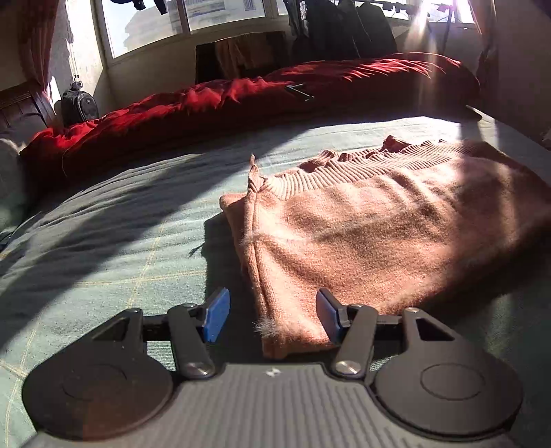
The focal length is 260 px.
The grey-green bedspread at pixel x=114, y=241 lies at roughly 332 millimeters from the camera.
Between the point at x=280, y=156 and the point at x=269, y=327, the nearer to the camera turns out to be the point at x=269, y=327.
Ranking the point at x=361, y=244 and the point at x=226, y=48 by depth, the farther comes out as the point at x=226, y=48.
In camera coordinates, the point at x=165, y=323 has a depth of 91 millimeters.
